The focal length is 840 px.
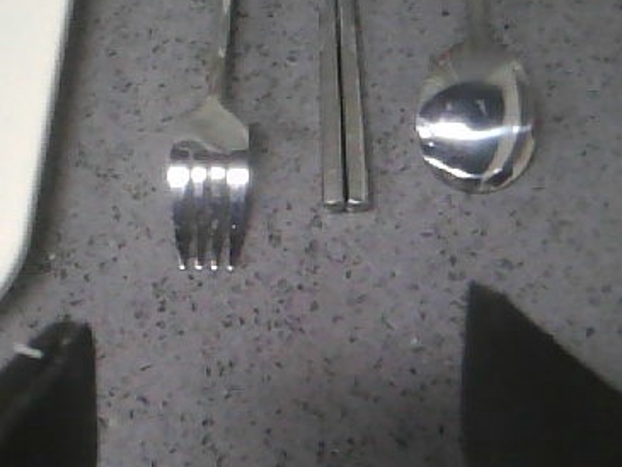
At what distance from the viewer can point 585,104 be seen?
0.887 ft

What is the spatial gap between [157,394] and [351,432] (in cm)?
5.4

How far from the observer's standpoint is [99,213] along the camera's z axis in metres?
0.256

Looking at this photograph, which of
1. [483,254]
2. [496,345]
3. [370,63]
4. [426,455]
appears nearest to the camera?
[496,345]

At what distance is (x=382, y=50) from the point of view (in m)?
0.279

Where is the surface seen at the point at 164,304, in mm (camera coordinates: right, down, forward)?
(-43, 21, 246)

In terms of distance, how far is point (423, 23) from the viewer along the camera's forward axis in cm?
28.3

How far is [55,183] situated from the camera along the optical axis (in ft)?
0.853

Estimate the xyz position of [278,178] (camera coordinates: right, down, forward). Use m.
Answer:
(-0.010, -0.017, 0.262)

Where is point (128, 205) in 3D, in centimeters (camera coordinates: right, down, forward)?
(-5.6, -0.9, 25.8)

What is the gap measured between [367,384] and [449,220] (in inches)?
2.17

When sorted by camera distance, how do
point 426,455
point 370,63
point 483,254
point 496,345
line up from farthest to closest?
point 370,63
point 483,254
point 426,455
point 496,345

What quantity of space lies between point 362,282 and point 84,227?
3.38 inches

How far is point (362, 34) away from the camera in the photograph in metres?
0.282

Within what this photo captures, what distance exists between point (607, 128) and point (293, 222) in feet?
0.337

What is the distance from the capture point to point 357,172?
25.9 centimetres

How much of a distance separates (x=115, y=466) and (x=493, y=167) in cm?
14.0

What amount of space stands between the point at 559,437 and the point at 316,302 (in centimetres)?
16.0

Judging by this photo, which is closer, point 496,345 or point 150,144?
point 496,345

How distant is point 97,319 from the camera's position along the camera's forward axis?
0.801 feet

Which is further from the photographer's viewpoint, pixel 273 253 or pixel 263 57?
pixel 263 57

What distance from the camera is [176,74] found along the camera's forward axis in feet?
0.905

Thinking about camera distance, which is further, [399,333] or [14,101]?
[14,101]
